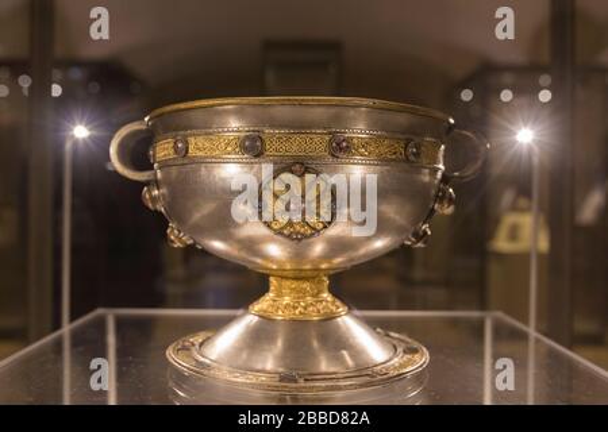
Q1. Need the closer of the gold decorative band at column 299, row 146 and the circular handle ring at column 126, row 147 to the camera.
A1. the gold decorative band

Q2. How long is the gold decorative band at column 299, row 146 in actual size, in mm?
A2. 166 mm

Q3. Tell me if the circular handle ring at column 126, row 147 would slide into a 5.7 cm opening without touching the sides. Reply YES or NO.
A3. YES

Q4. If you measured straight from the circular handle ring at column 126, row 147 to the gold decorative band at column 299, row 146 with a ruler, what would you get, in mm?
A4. 182 mm

